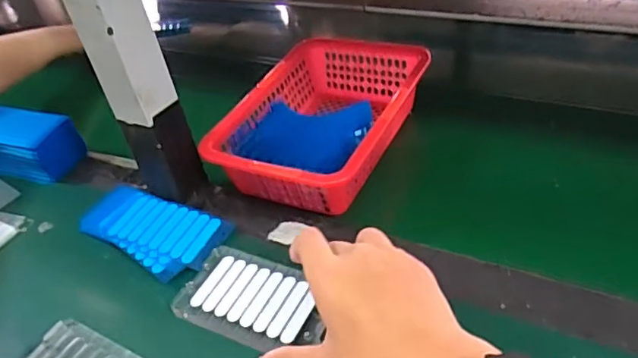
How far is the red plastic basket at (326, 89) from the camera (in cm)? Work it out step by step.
Endpoints: (200, 155), (429, 50)
True span ~ 25.4 cm
Apparent span = sqrt((429 - 200)**2 + (155 - 50)**2) = 252 px
Focal length ~ 560 px
Depth = focal length * true span / apparent span = 560 * 25.4 / 252 = 56.4 cm
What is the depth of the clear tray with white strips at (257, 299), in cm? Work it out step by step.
Endpoints: (186, 283), (321, 340)
True span ~ 11.3 cm
Apparent span = sqrt((321 - 186)**2 + (340 - 283)**2) = 147 px
Depth = focal length * true span / apparent span = 560 * 11.3 / 147 = 43.0 cm
